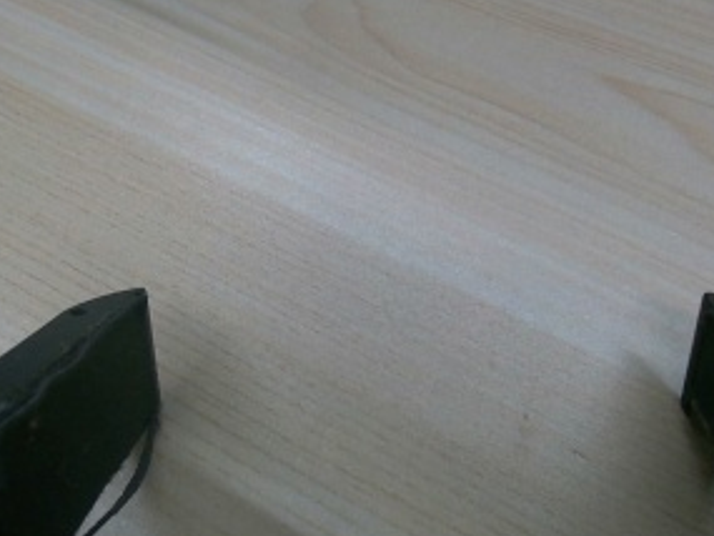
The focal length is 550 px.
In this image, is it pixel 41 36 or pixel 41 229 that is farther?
pixel 41 36

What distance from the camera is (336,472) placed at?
0.305ft

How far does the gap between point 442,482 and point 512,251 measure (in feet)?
0.157

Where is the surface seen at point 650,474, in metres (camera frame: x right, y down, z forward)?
(0.050, 0.035, 0.091)

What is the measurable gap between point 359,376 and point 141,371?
0.038 m

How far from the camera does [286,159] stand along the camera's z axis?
124 millimetres

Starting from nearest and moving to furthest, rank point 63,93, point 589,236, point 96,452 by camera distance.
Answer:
point 96,452 → point 589,236 → point 63,93

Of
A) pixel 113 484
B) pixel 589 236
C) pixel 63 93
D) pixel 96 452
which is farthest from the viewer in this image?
pixel 63 93

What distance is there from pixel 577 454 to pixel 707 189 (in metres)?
0.068

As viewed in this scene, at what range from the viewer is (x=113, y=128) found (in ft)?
0.423

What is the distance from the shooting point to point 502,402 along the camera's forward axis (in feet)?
0.320

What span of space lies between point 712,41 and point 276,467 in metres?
0.149

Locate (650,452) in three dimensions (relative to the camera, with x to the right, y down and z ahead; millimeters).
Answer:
(51, 32, 93)

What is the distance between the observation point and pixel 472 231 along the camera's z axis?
0.375 ft

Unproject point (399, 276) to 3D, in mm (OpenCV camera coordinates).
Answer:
(9, 2, 110)

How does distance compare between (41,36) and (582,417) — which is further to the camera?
(41,36)

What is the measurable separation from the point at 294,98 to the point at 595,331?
8.6 cm

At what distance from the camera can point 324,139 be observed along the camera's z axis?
4.97 inches

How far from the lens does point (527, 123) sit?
12.7cm

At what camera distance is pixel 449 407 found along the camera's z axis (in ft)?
0.320

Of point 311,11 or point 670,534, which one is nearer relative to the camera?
point 670,534

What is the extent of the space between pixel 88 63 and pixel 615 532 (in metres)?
0.154

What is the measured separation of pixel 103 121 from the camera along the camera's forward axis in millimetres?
130
